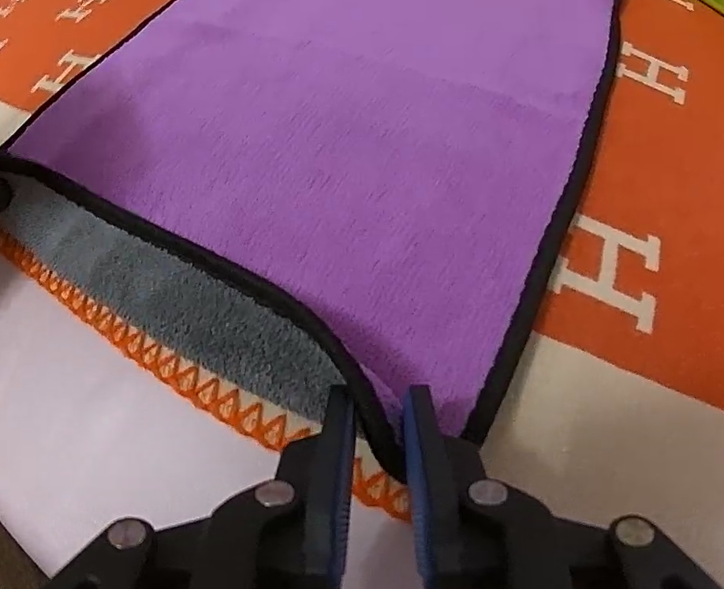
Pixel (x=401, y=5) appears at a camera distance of 0.250 m.
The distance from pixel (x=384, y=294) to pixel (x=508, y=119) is 0.104 m.
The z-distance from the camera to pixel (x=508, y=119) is 0.202 m.
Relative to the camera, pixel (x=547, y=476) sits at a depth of 0.139 m.
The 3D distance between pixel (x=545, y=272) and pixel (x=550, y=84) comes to 0.111 m.
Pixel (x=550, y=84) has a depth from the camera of 0.212 m.
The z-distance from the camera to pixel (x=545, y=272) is 0.167 m.
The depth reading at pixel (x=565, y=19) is 0.238 m.
